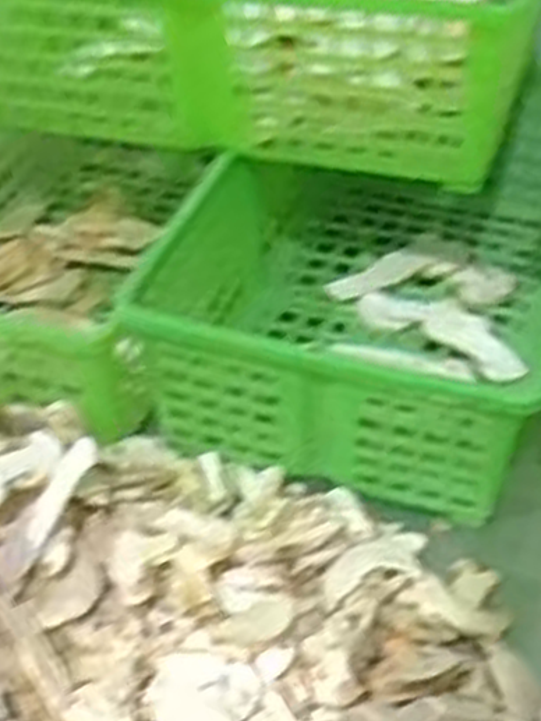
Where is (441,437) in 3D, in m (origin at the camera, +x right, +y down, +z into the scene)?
(0.084, 0.038, 0.538)

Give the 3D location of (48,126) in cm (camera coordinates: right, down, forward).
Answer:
(-13.3, -13.9, 69.2)

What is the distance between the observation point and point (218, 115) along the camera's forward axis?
2.113 feet

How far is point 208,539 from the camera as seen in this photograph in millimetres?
539

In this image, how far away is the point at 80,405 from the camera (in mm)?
583

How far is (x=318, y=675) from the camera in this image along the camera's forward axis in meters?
0.485

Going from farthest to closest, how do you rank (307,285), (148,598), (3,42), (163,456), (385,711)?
(307,285)
(3,42)
(163,456)
(148,598)
(385,711)

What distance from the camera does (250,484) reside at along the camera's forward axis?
0.592m

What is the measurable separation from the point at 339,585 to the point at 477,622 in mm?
69

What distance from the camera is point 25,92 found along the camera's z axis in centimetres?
67.8

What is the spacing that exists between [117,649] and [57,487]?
0.267ft

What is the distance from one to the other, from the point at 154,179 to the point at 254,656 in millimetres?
469

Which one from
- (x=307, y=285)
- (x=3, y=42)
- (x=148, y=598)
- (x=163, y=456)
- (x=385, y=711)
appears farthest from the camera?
(x=307, y=285)

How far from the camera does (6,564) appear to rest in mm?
516

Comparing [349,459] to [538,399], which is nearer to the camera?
[538,399]

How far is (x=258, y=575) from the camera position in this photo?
535 millimetres

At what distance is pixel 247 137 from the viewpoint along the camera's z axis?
648mm

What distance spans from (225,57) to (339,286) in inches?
6.76

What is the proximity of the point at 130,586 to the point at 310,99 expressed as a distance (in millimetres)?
281

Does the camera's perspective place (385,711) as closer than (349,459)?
Yes

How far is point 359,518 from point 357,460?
0.097 feet

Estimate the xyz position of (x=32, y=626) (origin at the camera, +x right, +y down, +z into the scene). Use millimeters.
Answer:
(-110, 123, 504)

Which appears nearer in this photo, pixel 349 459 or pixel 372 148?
pixel 349 459
